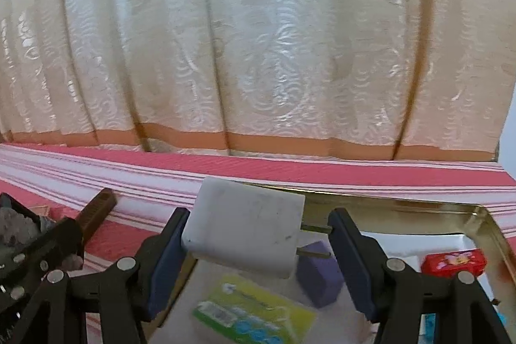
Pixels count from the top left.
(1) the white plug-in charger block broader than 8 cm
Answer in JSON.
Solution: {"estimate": false}
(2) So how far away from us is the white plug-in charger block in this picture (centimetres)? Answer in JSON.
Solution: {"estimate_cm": 10}
